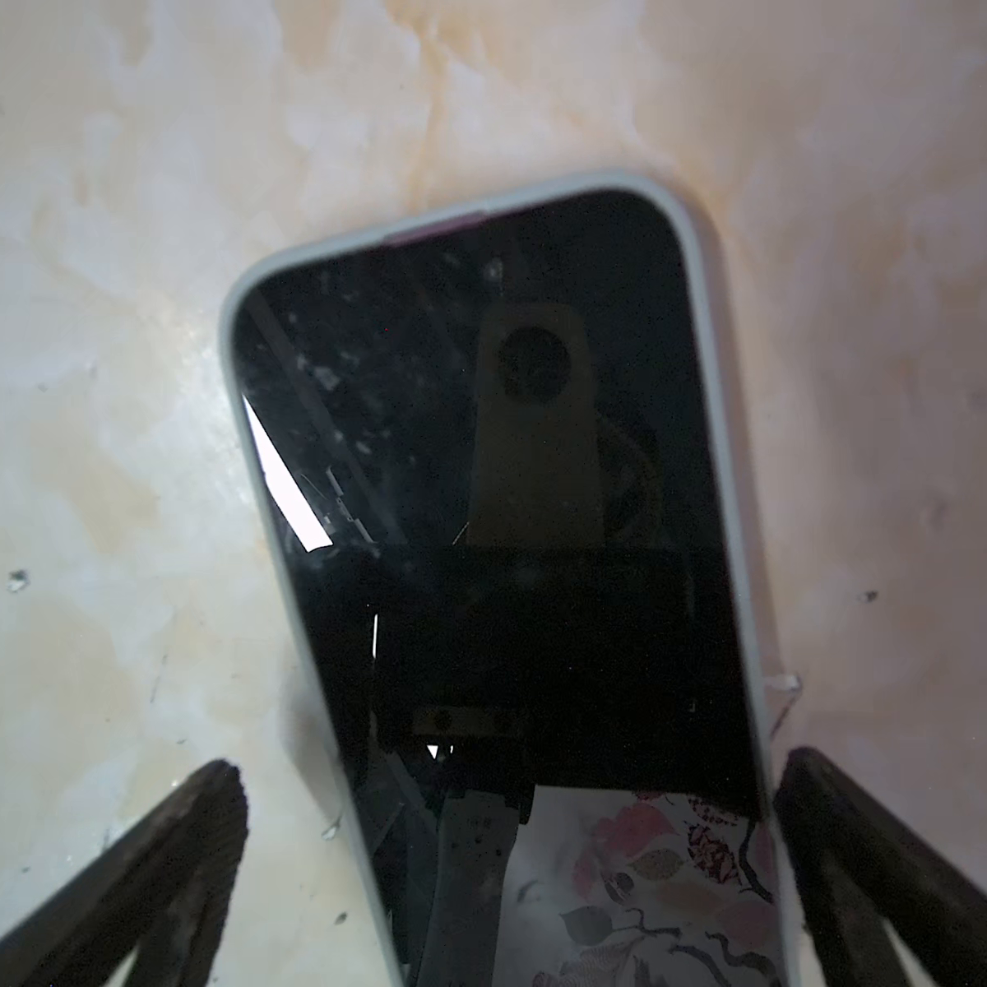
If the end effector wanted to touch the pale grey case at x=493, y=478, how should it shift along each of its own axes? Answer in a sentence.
For the tool tip to get to the pale grey case, move it 0.1 inches to the left, 1.8 inches up and 0.8 inches forward.
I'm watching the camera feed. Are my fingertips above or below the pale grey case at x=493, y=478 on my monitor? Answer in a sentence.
In the image, the fingertips are below the pale grey case at x=493, y=478.
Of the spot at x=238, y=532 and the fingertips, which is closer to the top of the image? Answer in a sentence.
The spot at x=238, y=532 is nearer the top of the image than the fingertips.
